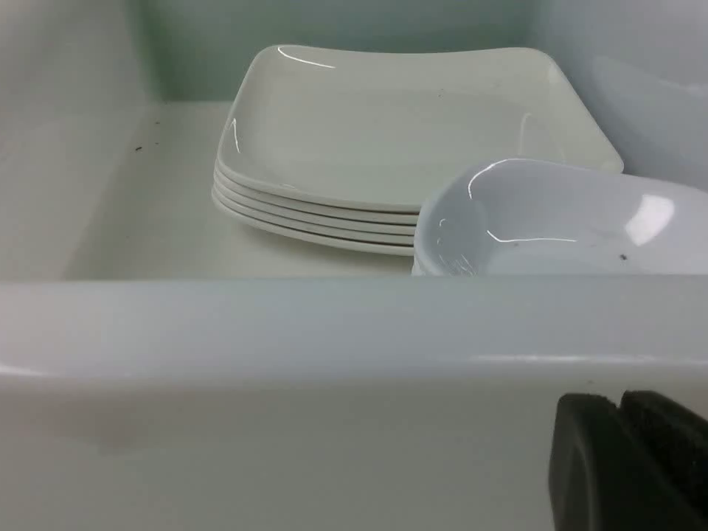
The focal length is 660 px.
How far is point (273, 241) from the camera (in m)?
0.41
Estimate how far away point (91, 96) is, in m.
0.46
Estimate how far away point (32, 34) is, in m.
0.37
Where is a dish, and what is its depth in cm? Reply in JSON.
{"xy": [357, 126], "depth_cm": 47.1}
